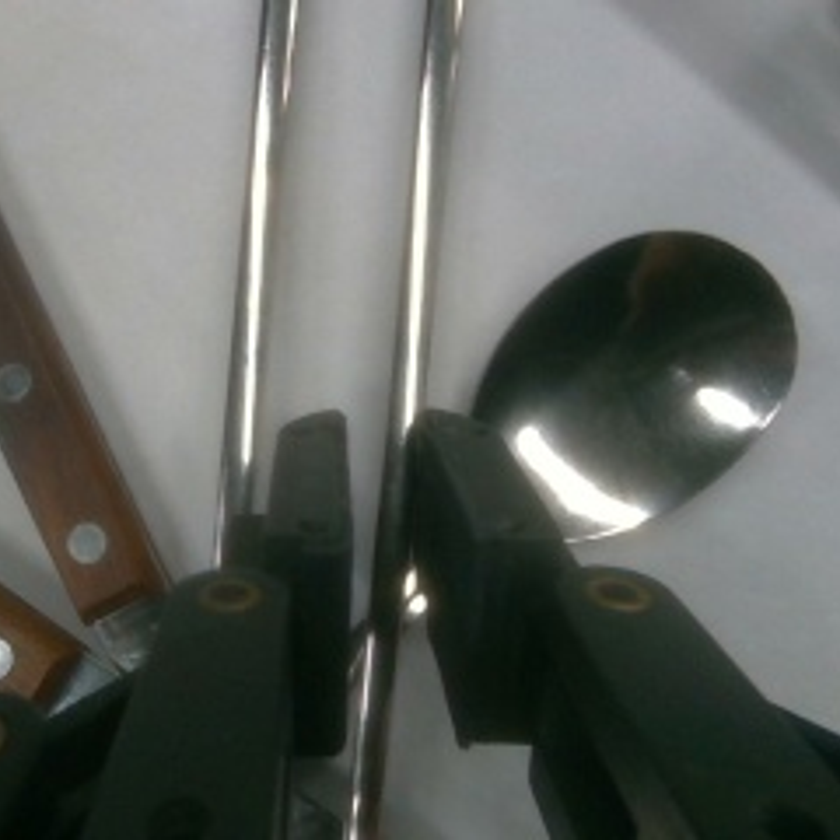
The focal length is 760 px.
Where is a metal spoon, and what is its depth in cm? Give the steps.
Pixel: (638, 379)
Endpoints: (569, 274), (718, 473)
Size in the image = √((718 - 569)² + (473 - 274)²) = 249 px
Actual size ≈ 3.5 cm
Distance = focal length × actual size / size in the image = 760 × 3.5 / 249 = 10.7 cm
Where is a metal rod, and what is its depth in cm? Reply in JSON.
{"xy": [435, 117], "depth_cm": 12.5}
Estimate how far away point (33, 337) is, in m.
0.12
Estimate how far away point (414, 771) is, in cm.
11.2
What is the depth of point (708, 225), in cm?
12.0
